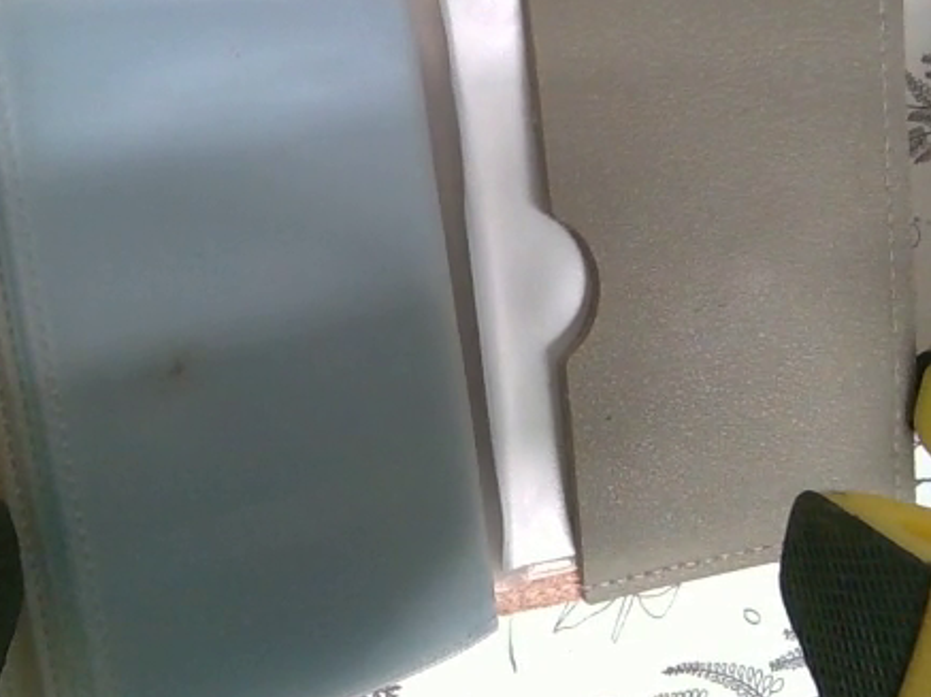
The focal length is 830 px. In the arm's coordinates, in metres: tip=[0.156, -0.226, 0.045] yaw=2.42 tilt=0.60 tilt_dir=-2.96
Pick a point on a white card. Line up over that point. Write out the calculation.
White card: pixel (516, 316)
Going straight down, the gripper lands at: (352, 496)
Error right in the picture ≈ 0.030 m
Error up in the picture ≈ 0.022 m
Picture right, in the arm's axes = (cos(yaw), sin(yaw)) = (cos(2.42), sin(2.42)) = (-0.751, 0.661)
Picture up, in the arm's axes = (-sin(yaw), cos(yaw)) = (-0.661, -0.751)
Move = error right * picture right + error up * picture up = 0.030 * (-0.751, 0.661) + 0.022 * (-0.661, -0.751) = (-0.037, 0.003) m
Target = tip + move = (0.156, -0.226) + (-0.037, 0.003) = (0.119, -0.223) m
Distance to move = sqrt((-0.037)^2 + 0.003^2) = 0.037 m
Already lined up (within 0.02 m)? 0.037 >= 0.02, so no
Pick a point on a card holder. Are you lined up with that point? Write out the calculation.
Card holder: pixel (719, 252)
Going straight down, the gripper lands at: (352, 496)
Error right in the picture ≈ 0.059 m
Error up in the picture ≈ 0.031 m
Picture right, in the arm's axes = (cos(yaw), sin(yaw)) = (cos(2.42), sin(2.42)) = (-0.751, 0.661)
Picture up, in the arm's axes = (-sin(yaw), cos(yaw)) = (-0.661, -0.751)
Move = error right * picture right + error up * picture up = 0.059 * (-0.751, 0.661) + 0.031 * (-0.661, -0.751) = (-0.065, 0.016) m
Target = tip + move = (0.156, -0.226) + (-0.065, 0.016) = (0.091, -0.210) m
Distance to move = sqrt((-0.065)^2 + 0.016^2) = 0.067 m
Lined up (within 0.02 m)? 0.067 >= 0.02, so no
